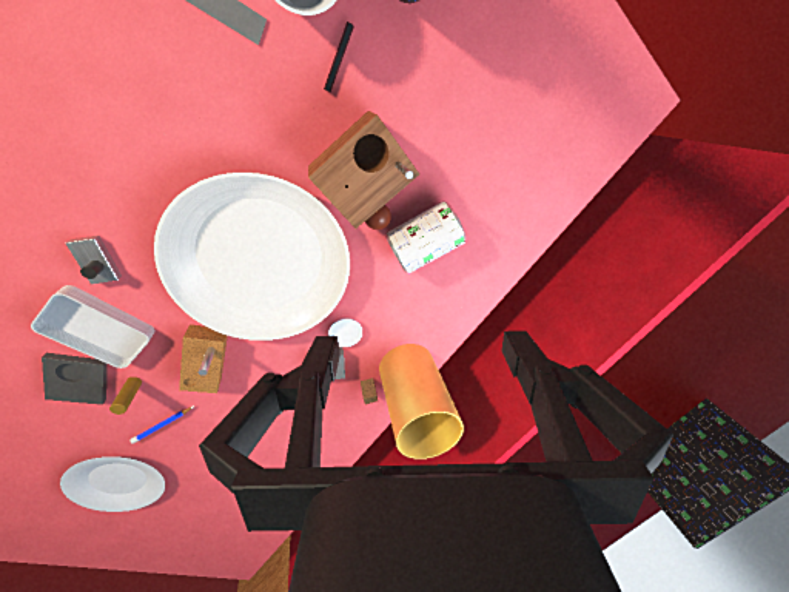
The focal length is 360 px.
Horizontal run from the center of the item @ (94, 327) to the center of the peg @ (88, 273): 11.4 cm
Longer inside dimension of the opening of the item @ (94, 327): 13.2 cm
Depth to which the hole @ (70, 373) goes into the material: 0.6 cm
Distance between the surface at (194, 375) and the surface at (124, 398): 11.2 cm
